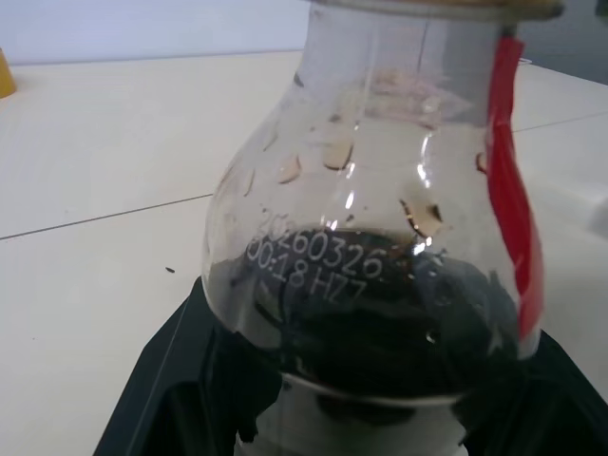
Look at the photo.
Between the spot at pixel (220, 351) and the spot at pixel (54, 234), the nearer to the camera turns out to be the spot at pixel (220, 351).
In this image, the depth of the spot at pixel (358, 322) is roughly 7.3 centimetres.
In camera coordinates, the spot at pixel (534, 423) has a depth of 6.5 centimetres.
The range from the camera to the spot at pixel (2, 187) is 25.1 centimetres.
Looking through the camera, the spot at pixel (171, 331) is about 6.8 centimetres away.
The spot at pixel (151, 362) appears at a camera distance of 6.3 centimetres.
The vector from the spot at pixel (358, 322) to the spot at pixel (54, 234) has a length of 21.3 centimetres.
